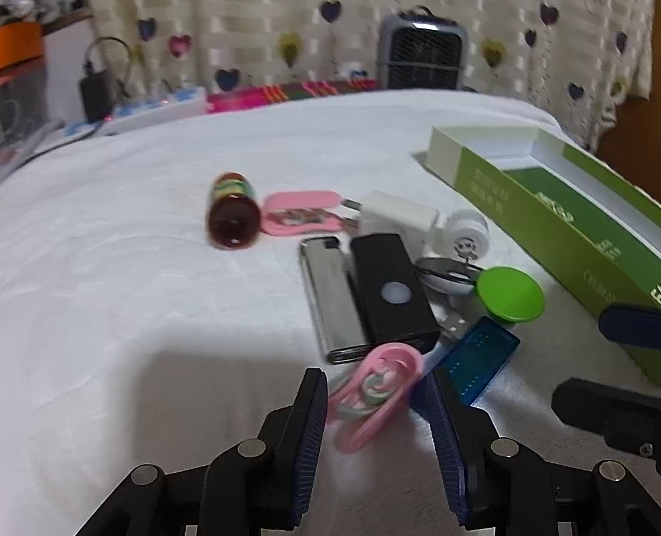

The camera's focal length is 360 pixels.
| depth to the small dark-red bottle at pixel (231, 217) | 189mm. |
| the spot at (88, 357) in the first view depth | 149mm. |
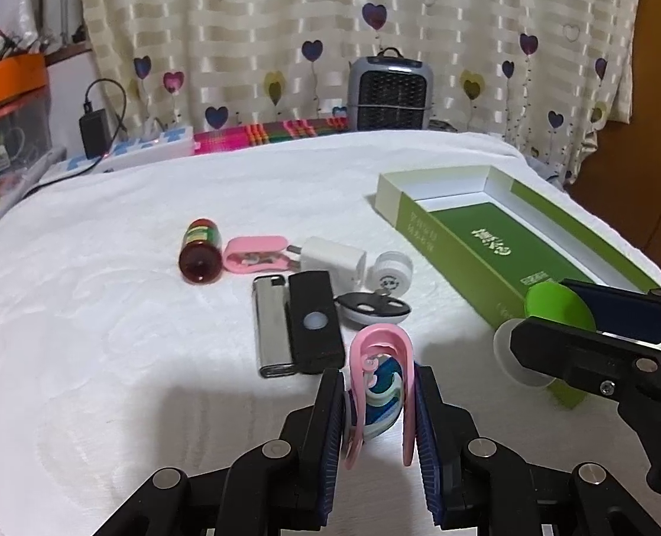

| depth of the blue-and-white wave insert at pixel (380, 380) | 115mm. |
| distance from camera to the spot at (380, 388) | 113mm. |
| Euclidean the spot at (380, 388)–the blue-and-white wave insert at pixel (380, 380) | 3mm. |
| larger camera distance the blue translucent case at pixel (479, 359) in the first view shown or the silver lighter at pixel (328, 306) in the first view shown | The silver lighter. |
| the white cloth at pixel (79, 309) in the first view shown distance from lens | 170mm. |
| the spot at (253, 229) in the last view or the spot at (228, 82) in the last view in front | The spot at (253, 229) in the last view. |
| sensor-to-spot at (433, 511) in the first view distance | 104mm. |
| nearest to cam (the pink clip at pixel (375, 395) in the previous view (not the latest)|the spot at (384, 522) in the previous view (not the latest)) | The spot at (384, 522) in the previous view (not the latest). |
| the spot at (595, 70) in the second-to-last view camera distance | 651mm. |
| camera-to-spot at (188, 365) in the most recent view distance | 197mm. |
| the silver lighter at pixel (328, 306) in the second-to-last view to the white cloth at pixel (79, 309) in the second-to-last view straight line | 142mm. |
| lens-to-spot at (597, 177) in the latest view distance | 866mm. |
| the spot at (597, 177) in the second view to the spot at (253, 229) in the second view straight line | 1064mm. |
